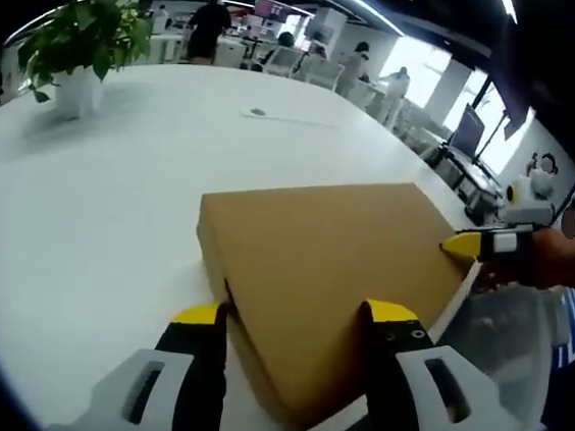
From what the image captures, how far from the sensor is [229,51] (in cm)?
222.5

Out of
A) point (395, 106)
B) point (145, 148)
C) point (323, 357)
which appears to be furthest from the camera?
point (395, 106)

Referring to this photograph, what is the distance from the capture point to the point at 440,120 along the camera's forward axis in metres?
3.537

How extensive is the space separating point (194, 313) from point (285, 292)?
0.050 metres

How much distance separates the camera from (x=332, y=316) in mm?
105

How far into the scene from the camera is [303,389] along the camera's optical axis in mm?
73

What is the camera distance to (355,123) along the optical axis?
742 millimetres

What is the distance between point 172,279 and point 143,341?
70 millimetres

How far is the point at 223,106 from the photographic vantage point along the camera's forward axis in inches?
18.85

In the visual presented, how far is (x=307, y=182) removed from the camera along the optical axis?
35.7 centimetres

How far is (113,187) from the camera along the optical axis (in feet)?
0.712

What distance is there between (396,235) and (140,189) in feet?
0.990

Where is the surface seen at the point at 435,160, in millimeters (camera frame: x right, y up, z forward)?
(774, 284, 906)

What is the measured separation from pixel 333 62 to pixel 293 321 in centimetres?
350.9

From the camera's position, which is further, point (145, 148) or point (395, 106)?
point (395, 106)

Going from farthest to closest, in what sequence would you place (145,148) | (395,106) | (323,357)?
(395,106) > (145,148) > (323,357)

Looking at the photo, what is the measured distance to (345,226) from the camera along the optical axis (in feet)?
0.517

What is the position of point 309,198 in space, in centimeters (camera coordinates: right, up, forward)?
(1.7, 1.3, 16.6)

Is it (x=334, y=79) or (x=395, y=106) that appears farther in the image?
(x=395, y=106)

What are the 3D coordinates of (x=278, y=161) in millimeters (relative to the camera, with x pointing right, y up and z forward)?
(-16, 96, 373)

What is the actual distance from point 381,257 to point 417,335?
0.084 metres

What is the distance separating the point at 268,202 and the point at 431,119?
16.853ft

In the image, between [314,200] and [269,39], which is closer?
[314,200]
